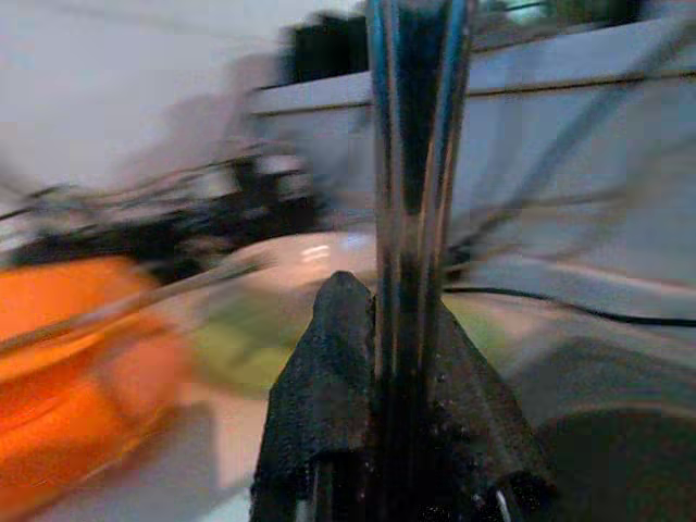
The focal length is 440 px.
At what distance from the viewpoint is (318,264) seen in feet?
1.145

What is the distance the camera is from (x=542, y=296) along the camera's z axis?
400 mm

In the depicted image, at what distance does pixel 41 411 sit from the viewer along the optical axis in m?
0.225

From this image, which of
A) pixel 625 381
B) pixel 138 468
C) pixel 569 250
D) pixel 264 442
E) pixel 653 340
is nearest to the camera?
pixel 264 442

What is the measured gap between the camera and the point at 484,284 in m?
0.431

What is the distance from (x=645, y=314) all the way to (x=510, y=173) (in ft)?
0.536

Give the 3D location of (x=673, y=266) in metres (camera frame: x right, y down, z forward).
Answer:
(0.253, 0.008, 0.335)

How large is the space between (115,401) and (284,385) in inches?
8.21

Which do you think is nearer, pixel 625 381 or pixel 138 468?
pixel 138 468

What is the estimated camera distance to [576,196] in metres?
0.370

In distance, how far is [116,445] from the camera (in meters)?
0.209

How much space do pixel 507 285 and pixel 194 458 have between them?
31.5cm

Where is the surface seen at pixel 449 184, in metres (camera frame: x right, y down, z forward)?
(0.014, -0.010, 0.059)

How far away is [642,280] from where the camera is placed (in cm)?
35.2

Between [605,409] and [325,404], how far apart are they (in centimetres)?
27.2

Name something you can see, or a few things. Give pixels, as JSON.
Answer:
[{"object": "shiny metal utensil handle", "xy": [413, 162]}]

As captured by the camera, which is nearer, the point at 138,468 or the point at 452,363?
the point at 452,363

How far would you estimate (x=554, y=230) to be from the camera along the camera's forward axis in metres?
0.393
